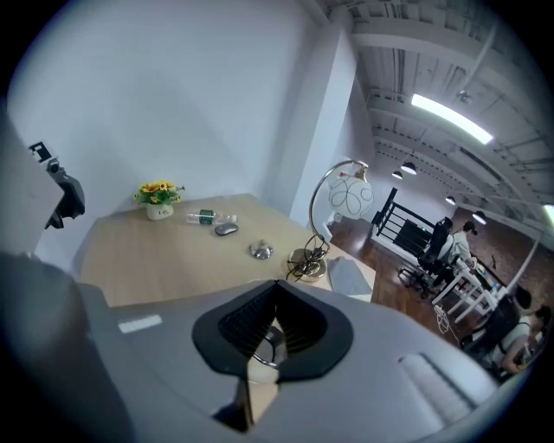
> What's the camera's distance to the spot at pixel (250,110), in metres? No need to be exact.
0.69 m
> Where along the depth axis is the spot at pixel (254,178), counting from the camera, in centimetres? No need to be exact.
102 cm
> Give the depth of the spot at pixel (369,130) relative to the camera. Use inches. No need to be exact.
110 in
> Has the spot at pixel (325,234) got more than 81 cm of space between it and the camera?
yes
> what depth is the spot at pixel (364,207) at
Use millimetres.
309 mm
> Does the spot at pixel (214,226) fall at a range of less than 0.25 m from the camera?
no
